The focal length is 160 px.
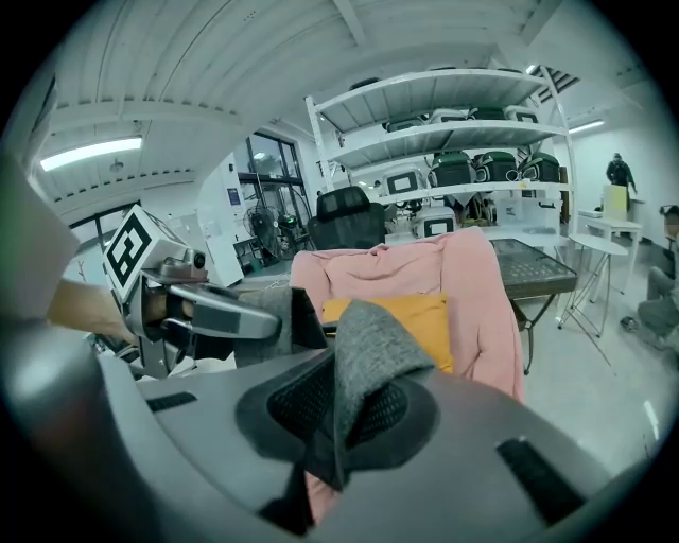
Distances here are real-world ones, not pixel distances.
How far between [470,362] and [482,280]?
19.8cm

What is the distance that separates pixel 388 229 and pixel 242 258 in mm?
3328

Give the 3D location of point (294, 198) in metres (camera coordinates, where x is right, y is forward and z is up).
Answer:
(-2.067, 6.311, 3.047)

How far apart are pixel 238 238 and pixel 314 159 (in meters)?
5.685

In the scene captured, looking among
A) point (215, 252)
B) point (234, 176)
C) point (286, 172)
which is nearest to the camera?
point (215, 252)

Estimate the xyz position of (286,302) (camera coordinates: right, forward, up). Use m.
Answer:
(-0.054, 0.149, -0.031)

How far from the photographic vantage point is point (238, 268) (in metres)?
3.064

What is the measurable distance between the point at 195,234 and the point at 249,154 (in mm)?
3678

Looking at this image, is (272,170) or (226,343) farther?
(272,170)

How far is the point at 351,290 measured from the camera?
0.513 metres

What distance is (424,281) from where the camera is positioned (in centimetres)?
43.3

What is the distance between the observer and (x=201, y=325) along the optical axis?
0.106 metres

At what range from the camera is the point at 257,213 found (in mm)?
3924

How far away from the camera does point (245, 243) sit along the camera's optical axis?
11.673 feet

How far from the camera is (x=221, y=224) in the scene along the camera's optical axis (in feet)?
10.160

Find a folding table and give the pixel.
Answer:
(535, 265)

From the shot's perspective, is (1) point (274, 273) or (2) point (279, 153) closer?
(1) point (274, 273)

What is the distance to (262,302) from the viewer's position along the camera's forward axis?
0.495 ft
